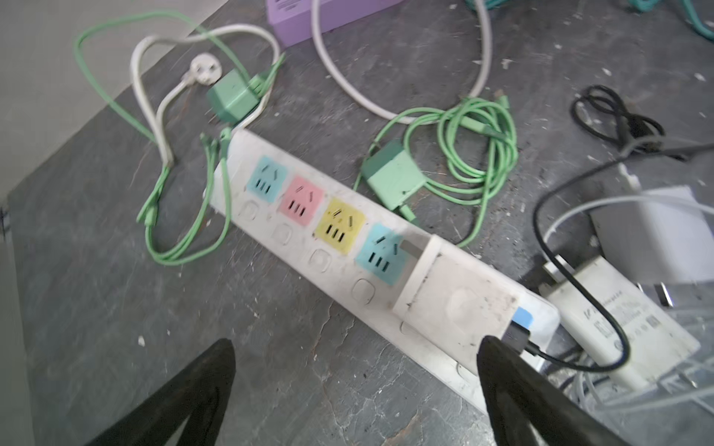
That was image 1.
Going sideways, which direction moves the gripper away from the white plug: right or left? right
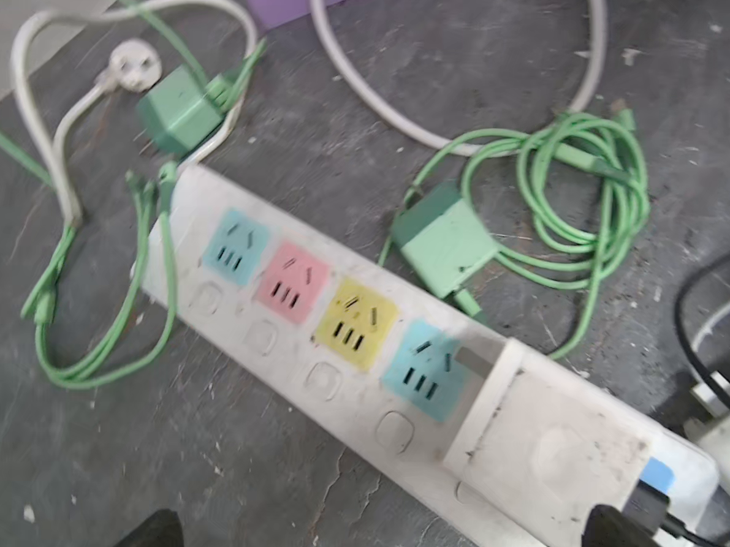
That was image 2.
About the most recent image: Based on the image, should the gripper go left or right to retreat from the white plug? right
